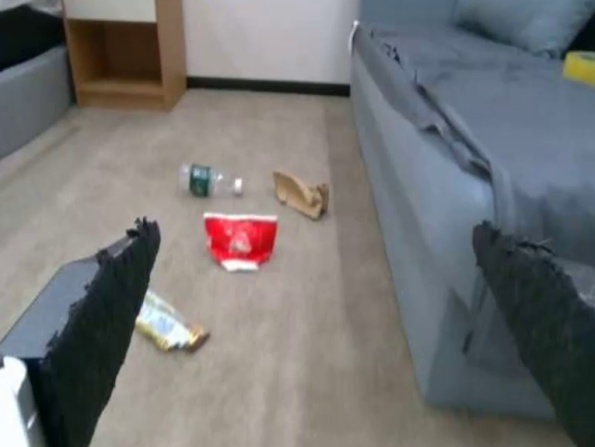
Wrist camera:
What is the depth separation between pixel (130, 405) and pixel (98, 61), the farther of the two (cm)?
115.8 centimetres

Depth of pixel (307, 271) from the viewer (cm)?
86.3 centimetres

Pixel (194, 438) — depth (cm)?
54.6 centimetres

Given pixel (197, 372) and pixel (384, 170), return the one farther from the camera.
pixel (384, 170)

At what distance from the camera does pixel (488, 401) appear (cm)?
60.0 centimetres

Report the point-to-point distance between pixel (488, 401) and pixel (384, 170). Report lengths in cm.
44.0 centimetres

